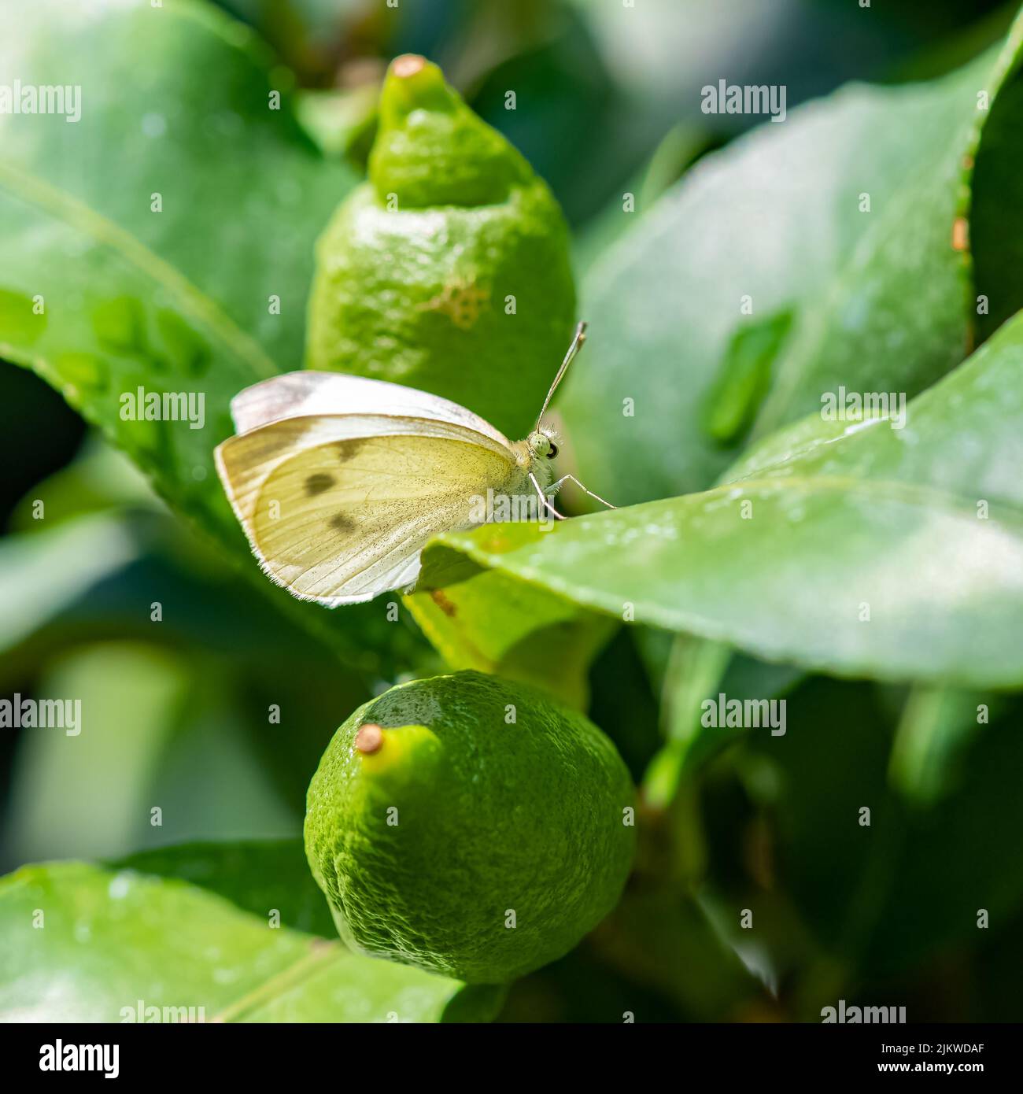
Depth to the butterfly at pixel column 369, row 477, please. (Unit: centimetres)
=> Somewhere near 17.6 centimetres.
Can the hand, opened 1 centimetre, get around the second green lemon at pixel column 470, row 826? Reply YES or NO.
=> NO
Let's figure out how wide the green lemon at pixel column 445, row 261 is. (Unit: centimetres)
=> I'd put it at 2.4 centimetres.
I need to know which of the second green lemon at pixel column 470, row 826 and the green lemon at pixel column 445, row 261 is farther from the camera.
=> I think the green lemon.
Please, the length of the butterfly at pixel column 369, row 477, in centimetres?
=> About 3.1 centimetres.
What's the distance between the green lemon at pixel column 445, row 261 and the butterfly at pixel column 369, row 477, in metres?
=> That's roughly 0.022 metres.
